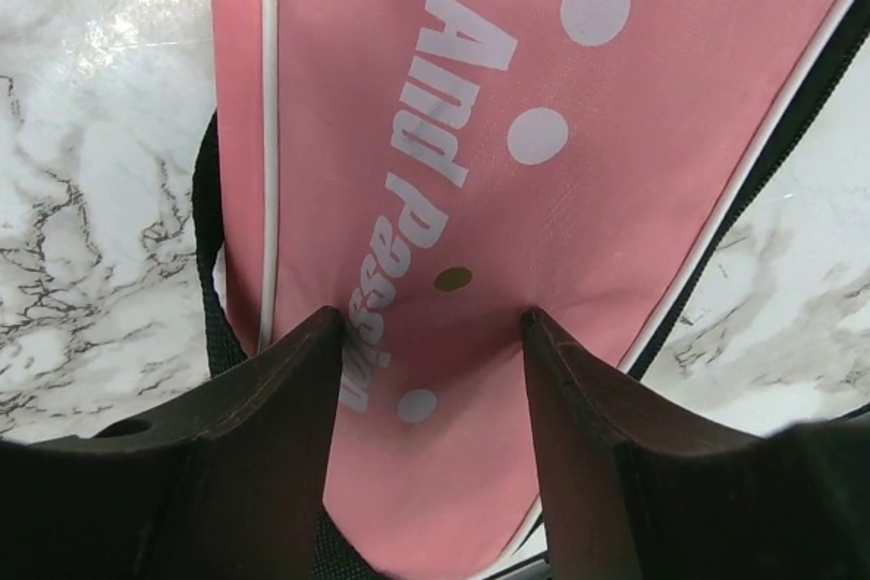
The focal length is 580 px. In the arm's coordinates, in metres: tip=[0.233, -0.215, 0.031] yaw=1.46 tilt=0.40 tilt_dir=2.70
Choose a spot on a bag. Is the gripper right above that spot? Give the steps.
Bag: at (502, 102)
Spot straight below the gripper: (434, 320)
Offset right in the image ≈ 0.016 m
Offset up in the image ≈ 0.055 m
Image right, in the arm's axes = (cos(yaw), sin(yaw)) = (cos(1.46), sin(1.46)) = (0.111, 0.994)
Image up, in the arm's axes = (-sin(yaw), cos(yaw)) = (-0.994, 0.111)
Move = offset right × image right + offset up × image up = 0.016 × (0.111, 0.994) + 0.055 × (-0.994, 0.111) = (-0.053, 0.022) m
Target = tip + move = (0.233, -0.215) + (-0.053, 0.022) = (0.180, -0.193) m
Length of the move = √((-0.053)² + 0.022²) = 0.057 m
Lined up (within 0.02 m)? 0.057 ≥ 0.02, so no
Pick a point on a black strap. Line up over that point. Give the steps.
Black strap: at (339, 570)
Spot straight below the gripper: (434, 320)
Offset right in the image ≈ -0.033 m
Offset up in the image ≈ -0.084 m
Image right, in the arm's axes = (cos(yaw), sin(yaw)) = (cos(1.46), sin(1.46)) = (0.111, 0.994)
Image up, in the arm's axes = (-sin(yaw), cos(yaw)) = (-0.994, 0.111)
Move = offset right × image right + offset up × image up = -0.033 × (0.111, 0.994) + (-0.084) × (-0.994, 0.111) = (0.080, -0.042) m
Target = tip + move = (0.233, -0.215) + (0.080, -0.042) = (0.313, -0.257) m
Length of the move = √(0.080² + (-0.042)²) = 0.090 m
Already lined up (within 0.02 m)? 0.090 ≥ 0.02, so no
